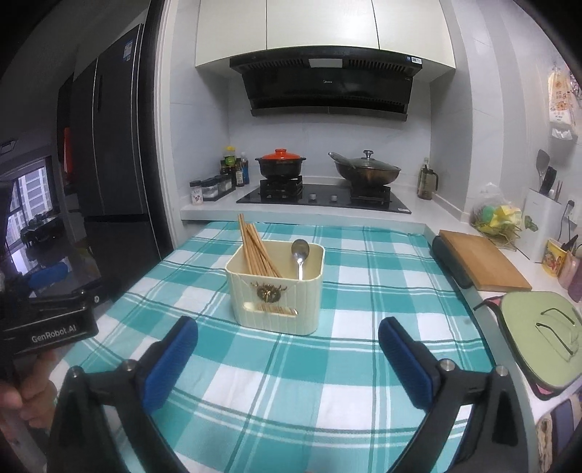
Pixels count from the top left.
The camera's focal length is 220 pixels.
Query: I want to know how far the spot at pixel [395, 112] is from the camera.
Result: 36 inches
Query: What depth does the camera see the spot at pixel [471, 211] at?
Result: 28 inches
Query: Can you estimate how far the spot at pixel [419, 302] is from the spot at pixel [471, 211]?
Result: 25 inches
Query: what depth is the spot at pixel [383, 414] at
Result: 9 inches
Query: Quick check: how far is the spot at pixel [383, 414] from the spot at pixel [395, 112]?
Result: 50 inches
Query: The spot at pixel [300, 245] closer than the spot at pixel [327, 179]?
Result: Yes
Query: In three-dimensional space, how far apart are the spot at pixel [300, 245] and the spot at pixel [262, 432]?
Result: 13 inches
